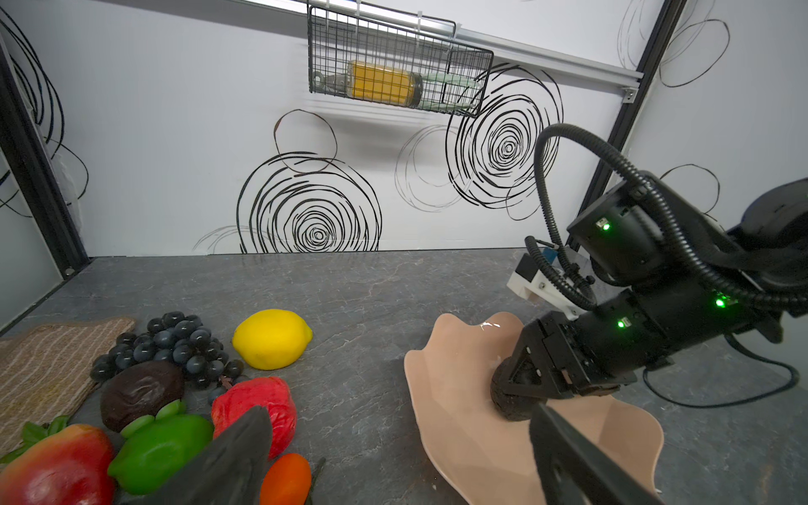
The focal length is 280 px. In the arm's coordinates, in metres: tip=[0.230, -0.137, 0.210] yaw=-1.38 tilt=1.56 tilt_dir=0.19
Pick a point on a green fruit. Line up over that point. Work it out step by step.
Green fruit: at (169, 440)
Where the gripper would land: below the image
Offset right in the image: about -0.168 m
Offset up in the image: about 0.085 m
Image right, in the arm's axes = (cos(yaw), sin(yaw)) = (cos(-1.38), sin(-1.38)) = (0.190, -0.982)
Image up, in the arm's axes = (-sin(yaw), cos(yaw)) = (0.982, 0.190)
Move = offset right * image right + offset up * image up = -0.168 * (0.190, -0.982) + 0.085 * (0.982, 0.190) = (0.052, 0.181) m
New position = tip + move = (0.230, -0.137) + (0.052, 0.181) = (0.282, 0.044) m
Length of the move = sqrt(0.052^2 + 0.181^2) = 0.188 m
Lined up to begin with (within 0.02 m)? 0.188 >= 0.02, so no
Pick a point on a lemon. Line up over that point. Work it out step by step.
Lemon: at (273, 335)
Where the gripper would land: below the image
Offset right in the image: about -0.126 m
Offset up in the image: about 0.201 m
Image right, in the arm's axes = (cos(yaw), sin(yaw)) = (cos(-1.38), sin(-1.38)) = (0.190, -0.982)
Image up, in the arm's axes = (-sin(yaw), cos(yaw)) = (0.982, 0.190)
Move = offset right * image right + offset up * image up = -0.126 * (0.190, -0.982) + 0.201 * (0.982, 0.190) = (0.173, 0.162) m
New position = tip + move = (0.230, -0.137) + (0.173, 0.162) = (0.403, 0.025) m
Length of the move = sqrt(0.173^2 + 0.162^2) = 0.237 m
Lined up to begin with (within 0.02 m)? 0.237 >= 0.02, so no
